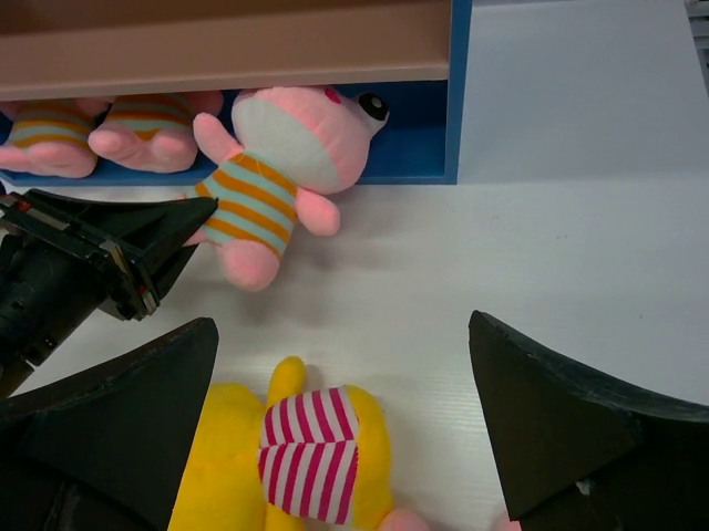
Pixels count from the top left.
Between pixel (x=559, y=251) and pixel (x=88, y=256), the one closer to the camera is pixel (x=88, y=256).
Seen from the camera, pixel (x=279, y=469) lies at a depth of 27.1 cm.
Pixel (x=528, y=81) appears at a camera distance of 45.3 cm.
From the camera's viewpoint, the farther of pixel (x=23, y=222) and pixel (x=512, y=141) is pixel (x=512, y=141).
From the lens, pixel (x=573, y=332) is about 34.7 cm away.
